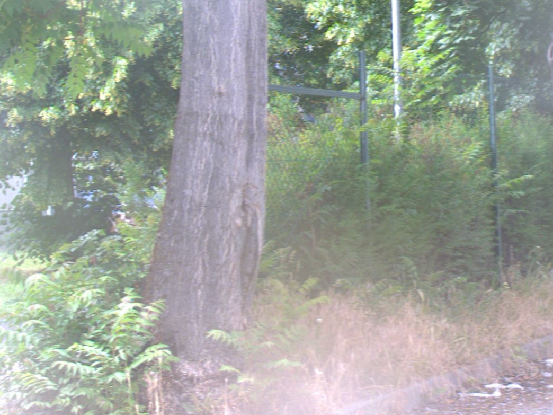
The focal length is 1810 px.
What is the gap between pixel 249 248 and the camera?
965cm

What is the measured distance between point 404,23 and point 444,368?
562 inches

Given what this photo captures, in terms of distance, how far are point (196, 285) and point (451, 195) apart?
4.33m

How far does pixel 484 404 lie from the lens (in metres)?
10.8

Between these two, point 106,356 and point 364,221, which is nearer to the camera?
point 106,356

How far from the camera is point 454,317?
466 inches

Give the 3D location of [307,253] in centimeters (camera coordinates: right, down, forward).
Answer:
(21, 30, 1211)

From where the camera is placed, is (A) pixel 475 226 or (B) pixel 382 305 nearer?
(B) pixel 382 305

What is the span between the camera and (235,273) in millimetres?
9642

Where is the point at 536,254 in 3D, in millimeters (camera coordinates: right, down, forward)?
(2314, 415, 16090)

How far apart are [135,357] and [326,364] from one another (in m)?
1.03

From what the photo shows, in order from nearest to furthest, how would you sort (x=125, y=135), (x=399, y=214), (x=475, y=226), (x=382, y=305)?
(x=382, y=305), (x=399, y=214), (x=475, y=226), (x=125, y=135)

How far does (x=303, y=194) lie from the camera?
11928 millimetres

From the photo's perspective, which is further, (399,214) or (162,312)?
(399,214)

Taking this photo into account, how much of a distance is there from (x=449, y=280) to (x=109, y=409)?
4760 mm

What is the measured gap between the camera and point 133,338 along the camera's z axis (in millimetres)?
9632

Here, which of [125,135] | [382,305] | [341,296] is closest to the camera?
[382,305]

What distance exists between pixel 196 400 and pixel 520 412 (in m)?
2.07

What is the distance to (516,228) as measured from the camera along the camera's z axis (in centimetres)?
1538

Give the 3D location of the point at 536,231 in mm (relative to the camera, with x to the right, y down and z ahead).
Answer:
(2314, 210, 16087)

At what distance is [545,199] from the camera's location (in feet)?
53.1

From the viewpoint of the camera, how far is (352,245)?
1238cm

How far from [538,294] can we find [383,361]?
12.7ft
